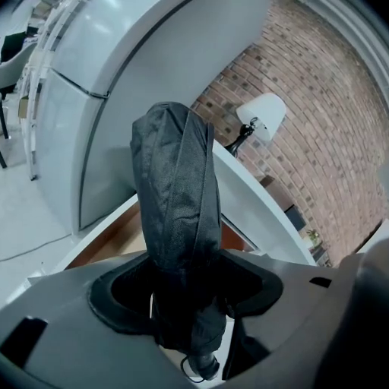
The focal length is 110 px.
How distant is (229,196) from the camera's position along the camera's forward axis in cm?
21.1

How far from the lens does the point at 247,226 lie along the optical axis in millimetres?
226

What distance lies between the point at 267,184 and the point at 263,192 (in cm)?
53.2

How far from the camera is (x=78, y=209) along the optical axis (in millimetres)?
342

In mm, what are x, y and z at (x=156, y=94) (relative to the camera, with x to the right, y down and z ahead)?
(-116, -329, 292)

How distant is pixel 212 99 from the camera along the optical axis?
56.3 cm

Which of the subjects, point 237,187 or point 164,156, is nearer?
point 164,156

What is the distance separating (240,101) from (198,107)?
9.93 inches

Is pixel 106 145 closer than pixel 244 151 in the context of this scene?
Yes

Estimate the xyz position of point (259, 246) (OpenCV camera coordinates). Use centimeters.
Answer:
(15.2, 12.0, 23.9)

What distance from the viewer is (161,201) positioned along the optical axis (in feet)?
0.197

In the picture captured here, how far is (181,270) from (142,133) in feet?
0.296

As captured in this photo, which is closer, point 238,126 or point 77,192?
point 77,192

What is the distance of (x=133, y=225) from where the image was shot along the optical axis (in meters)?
0.256

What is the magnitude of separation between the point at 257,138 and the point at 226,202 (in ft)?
1.962

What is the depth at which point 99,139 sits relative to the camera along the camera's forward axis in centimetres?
24.3

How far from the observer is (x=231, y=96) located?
0.536 meters

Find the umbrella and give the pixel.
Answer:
(178, 200)
